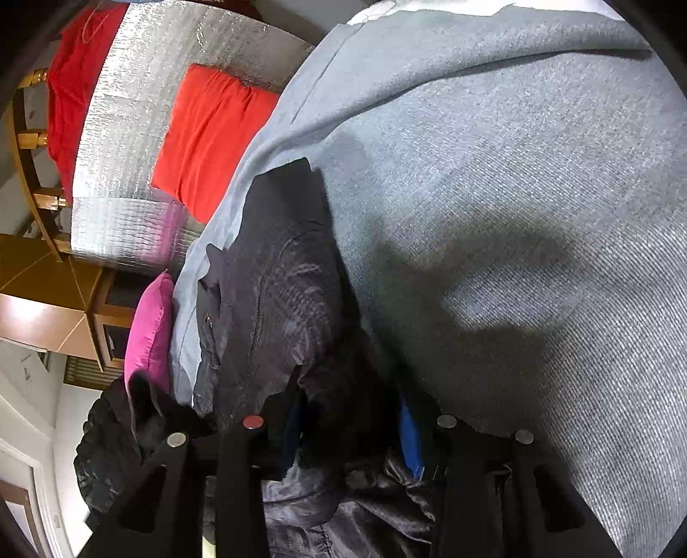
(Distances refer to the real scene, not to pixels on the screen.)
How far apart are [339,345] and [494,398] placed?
66mm

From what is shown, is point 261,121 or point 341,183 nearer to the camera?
point 341,183

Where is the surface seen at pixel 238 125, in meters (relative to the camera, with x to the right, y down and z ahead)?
(-0.245, -0.395, 0.458)

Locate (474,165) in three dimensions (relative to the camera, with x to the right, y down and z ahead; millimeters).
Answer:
(53, -57, 90)

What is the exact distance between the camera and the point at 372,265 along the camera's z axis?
13.1 centimetres

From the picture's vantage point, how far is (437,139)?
0.105 metres

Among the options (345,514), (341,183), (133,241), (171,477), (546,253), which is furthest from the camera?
(133,241)

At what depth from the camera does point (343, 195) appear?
15.8 cm

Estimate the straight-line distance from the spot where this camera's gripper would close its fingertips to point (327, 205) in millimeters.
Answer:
111

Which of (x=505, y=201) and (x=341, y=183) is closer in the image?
(x=505, y=201)

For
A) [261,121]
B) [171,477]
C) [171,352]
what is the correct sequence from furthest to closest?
[171,352] > [261,121] > [171,477]

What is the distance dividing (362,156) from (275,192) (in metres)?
0.059

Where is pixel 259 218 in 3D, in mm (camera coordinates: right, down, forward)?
(-57, -54, 159)

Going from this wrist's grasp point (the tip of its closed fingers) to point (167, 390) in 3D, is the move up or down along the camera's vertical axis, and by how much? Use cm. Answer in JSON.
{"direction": "down", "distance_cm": 21.5}

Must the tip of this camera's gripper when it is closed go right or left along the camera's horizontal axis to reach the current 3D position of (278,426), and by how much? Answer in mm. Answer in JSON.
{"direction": "left", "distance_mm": 23}

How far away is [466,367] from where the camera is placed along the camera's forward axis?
0.087 m

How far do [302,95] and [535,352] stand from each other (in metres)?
0.371

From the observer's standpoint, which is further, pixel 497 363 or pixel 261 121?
pixel 261 121

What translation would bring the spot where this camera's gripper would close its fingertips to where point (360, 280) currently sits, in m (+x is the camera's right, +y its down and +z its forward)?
(0.006, -0.048, 0.007)

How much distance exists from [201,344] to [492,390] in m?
0.426

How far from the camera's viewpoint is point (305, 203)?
0.143 meters

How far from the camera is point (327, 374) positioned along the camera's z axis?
103 mm

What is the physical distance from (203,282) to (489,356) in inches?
17.53

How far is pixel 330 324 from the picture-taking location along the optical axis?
112 millimetres

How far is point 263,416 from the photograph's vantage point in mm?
82

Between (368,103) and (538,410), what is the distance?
196 millimetres

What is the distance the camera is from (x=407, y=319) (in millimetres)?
111
